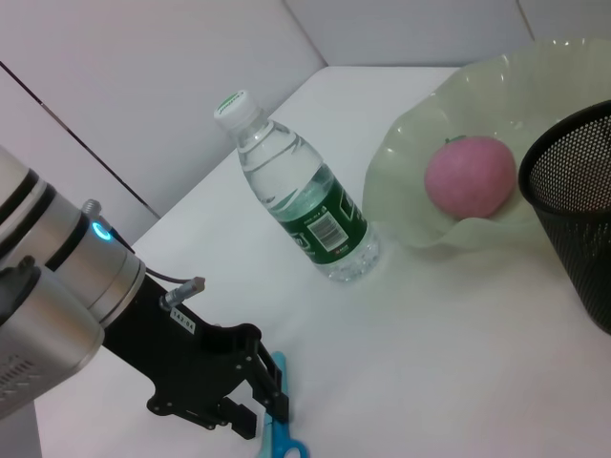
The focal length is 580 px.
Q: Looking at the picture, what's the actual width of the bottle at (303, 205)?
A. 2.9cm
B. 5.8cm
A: B
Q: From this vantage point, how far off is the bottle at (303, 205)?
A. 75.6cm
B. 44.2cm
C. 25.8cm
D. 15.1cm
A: B
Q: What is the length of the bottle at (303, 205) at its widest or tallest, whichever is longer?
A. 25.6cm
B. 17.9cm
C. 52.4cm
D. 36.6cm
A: B
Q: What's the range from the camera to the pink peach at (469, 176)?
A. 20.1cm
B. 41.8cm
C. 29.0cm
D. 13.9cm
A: B
